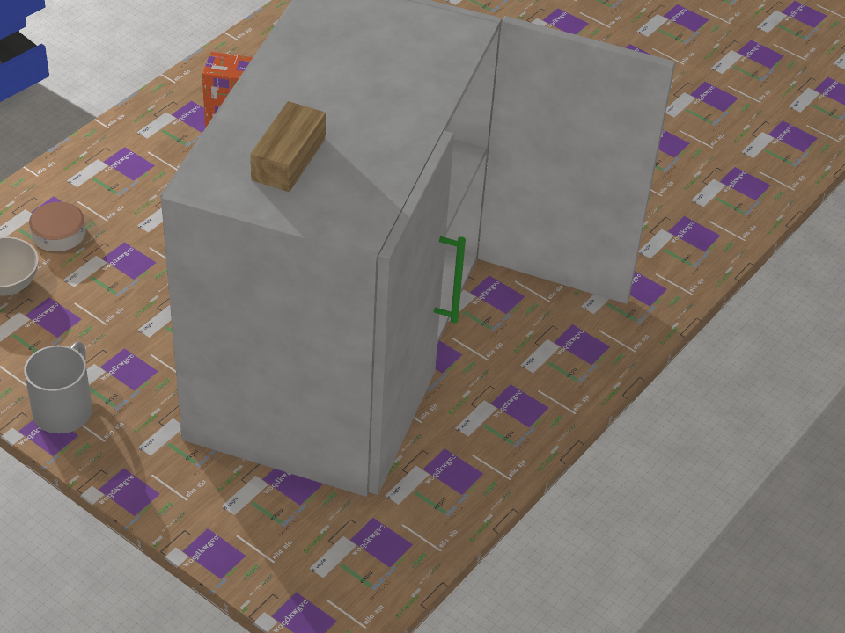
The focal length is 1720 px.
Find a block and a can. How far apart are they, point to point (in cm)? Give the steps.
Block: pixel (288, 146), depth: about 210.9 cm
Can: pixel (57, 227), depth: about 267.3 cm
Difference in the image plane: about 40.8 cm
Depth difference = 267.3 - 210.9 = 56.4 cm
Straight-line distance = sqrt(difference in the image plane^2 + depth difference^2) = sqrt(40.8^2 + 56.4^2) = 69.6 cm
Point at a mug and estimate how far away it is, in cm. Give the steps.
Pixel: (59, 388)
Edge pixels: (52, 345), (65, 432)
Size in the image = sqrt((65 - 52)^2 + (432 - 345)^2) = 88 px
Actual size: about 12.4 cm
Distance from the camera = focal length * actual size / size in the image = 1720 * 12.4 / 88 = 242.4 cm
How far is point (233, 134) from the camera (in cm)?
218.7
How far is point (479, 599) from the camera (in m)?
3.025
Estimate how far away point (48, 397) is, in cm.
238.2
